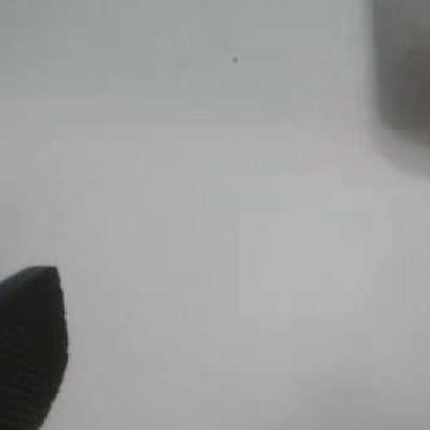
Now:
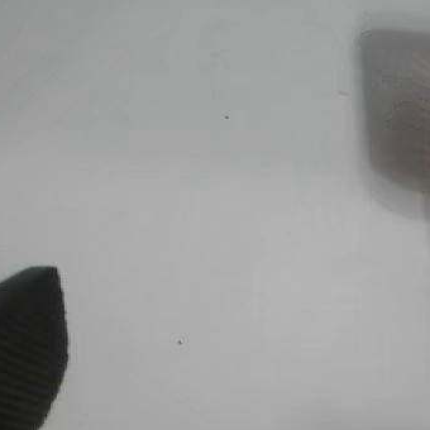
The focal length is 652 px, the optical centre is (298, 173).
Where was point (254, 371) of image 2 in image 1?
[257, 332]
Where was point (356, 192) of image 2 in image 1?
[363, 147]
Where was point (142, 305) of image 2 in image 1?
[142, 264]
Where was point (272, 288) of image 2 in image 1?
[276, 248]
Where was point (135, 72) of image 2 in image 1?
[133, 15]
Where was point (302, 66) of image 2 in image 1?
[309, 9]
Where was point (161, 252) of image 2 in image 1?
[161, 209]
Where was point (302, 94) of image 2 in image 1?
[309, 40]
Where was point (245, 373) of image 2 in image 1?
[248, 335]
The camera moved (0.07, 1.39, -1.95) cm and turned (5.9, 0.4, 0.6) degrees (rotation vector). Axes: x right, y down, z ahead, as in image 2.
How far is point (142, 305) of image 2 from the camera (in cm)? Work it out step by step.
In image 1: (142, 264)
Lens distortion: small
Corrected for the turn = (142, 264) rotated by (-5.9, -0.4, -0.6) degrees = (135, 336)
Disparity in y = 336 - 305 = 31 px
Pixels from centre = 336 - 173 = 163 px
Depth = (focal length × move down - pixels from centre × move ahead) / disparity = (652 × 1.39 - 163 × (-1.95)) / 31 = (906.28 - (-317.85)) / 31 = 1224.13 / 31 = 39.5 cm
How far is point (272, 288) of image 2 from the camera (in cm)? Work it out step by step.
In image 1: (276, 248)
Lens distortion: small
Corrected for the turn = (276, 248) rotated by (-5.9, -0.4, -0.6) degrees = (272, 317)
Disparity in y = 317 - 288 = 29 px
Pixels from centre = 317 - 173 = 144 px
Depth = (focal length × move down - pixels from centre × move ahead) / disparity = (652 × 1.39 - 144 × (-1.95)) / 29 = (906.28 - (-280.8)) / 29 = 1187.08 / 29 = 40.9 cm
